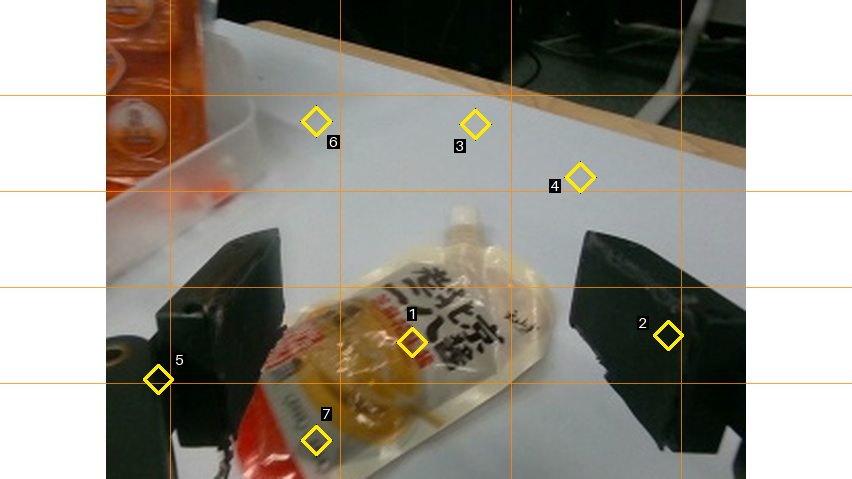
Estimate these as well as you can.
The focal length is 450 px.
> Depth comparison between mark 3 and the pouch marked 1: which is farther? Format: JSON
{"value": "mark 3"}
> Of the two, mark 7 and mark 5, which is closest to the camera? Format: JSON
{"value": "mark 5"}
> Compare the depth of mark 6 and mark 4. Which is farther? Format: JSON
{"value": "mark 6"}
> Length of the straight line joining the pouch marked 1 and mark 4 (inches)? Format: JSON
{"value_in": 6.9}
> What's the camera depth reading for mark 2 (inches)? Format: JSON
{"value_in": 2.9}
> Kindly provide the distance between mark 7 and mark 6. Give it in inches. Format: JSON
{"value_in": 10.8}
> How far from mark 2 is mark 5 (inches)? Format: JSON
{"value_in": 3.0}
